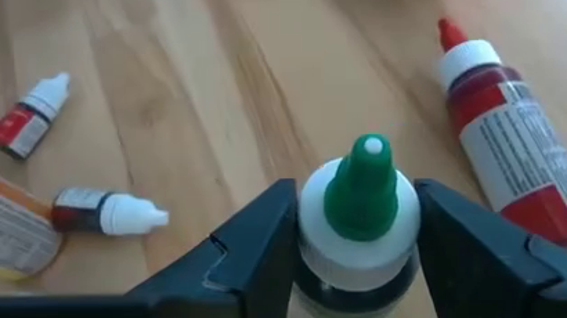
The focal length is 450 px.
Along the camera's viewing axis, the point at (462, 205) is 87 millimeters out.
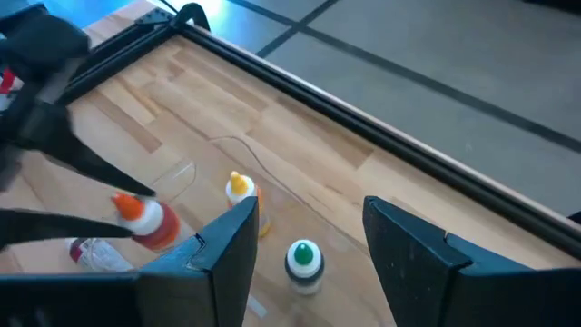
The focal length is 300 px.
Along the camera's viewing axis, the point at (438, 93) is 1606 millimeters out.
